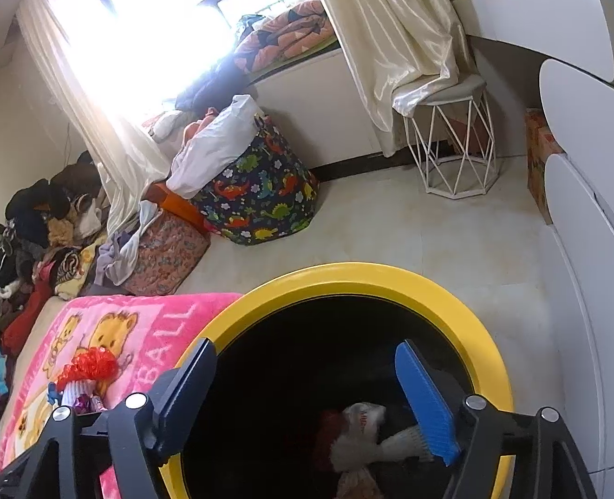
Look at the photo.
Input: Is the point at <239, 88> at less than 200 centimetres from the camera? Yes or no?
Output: Yes
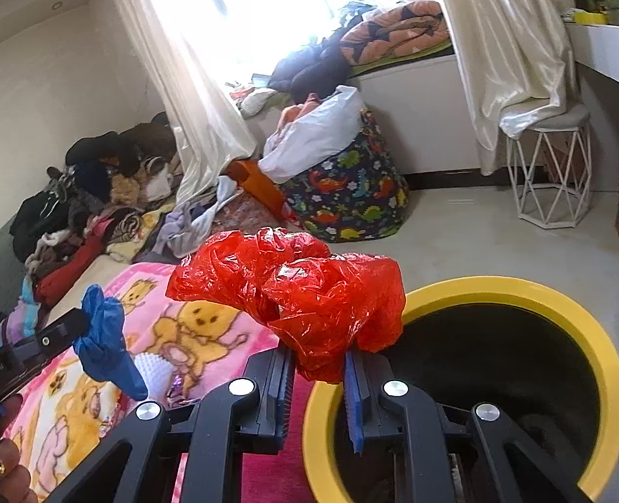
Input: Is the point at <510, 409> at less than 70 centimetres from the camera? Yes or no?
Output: Yes
